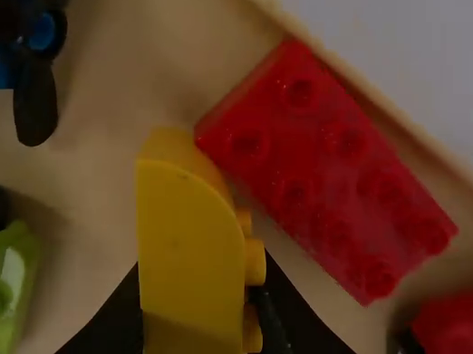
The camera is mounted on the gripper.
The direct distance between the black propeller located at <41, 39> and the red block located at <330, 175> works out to 0.08 meters.
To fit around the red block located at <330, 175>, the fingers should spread 0.04 meters.
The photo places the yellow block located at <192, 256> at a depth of 0.07 meters.
